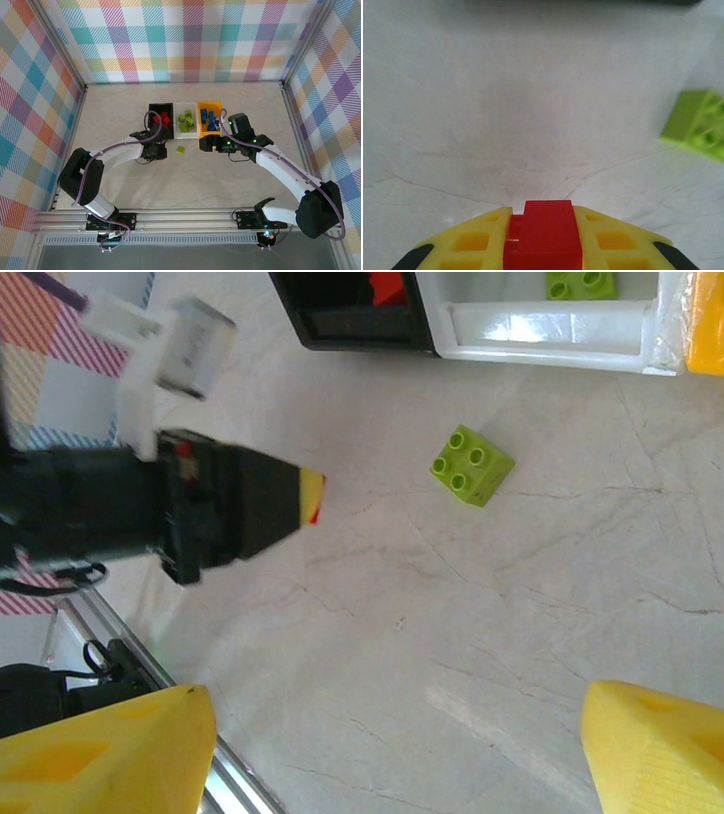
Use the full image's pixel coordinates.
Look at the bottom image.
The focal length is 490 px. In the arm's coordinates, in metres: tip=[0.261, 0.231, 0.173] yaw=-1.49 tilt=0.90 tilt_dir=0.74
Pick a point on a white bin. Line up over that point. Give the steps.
White bin: pixel (555, 327)
Where the gripper would land: (615, 658)
Offset right in the picture ≈ 0.001 m
Offset up in the picture ≈ 0.141 m
Picture right, in the arm's axes = (cos(yaw), sin(yaw)) = (cos(-1.49), sin(-1.49)) = (0.081, -0.997)
Picture up, in the arm's axes = (-sin(yaw), cos(yaw)) = (0.997, 0.081)
Move = offset right × picture right + offset up × picture up = 0.001 × (0.081, -0.997) + 0.141 × (0.997, 0.081) = (0.141, 0.010) m
Target = tip + move = (0.261, 0.231) + (0.141, 0.010) = (0.402, 0.241) m
Distance to move = √(0.141² + 0.010²) = 0.141 m
Lined up before the move (within 0.02 m)? 0.141 ≥ 0.02, so no
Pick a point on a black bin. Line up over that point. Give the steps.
Black bin: pixel (364, 327)
Where the gripper would land: (615, 658)
Offset right in the picture ≈ -0.110 m
Offset up in the picture ≈ 0.190 m
Picture right, in the arm's axes = (cos(yaw), sin(yaw)) = (cos(-1.49), sin(-1.49)) = (0.081, -0.997)
Picture up, in the arm's axes = (-sin(yaw), cos(yaw)) = (0.997, 0.081)
Move = offset right × picture right + offset up × picture up = -0.110 × (0.081, -0.997) + 0.190 × (0.997, 0.081) = (0.181, 0.125) m
Target = tip + move = (0.261, 0.231) + (0.181, 0.125) = (0.442, 0.356) m
Distance to move = √(0.181² + 0.125²) = 0.220 m
Lined up before the move (within 0.02 m)? 0.220 ≥ 0.02, so no
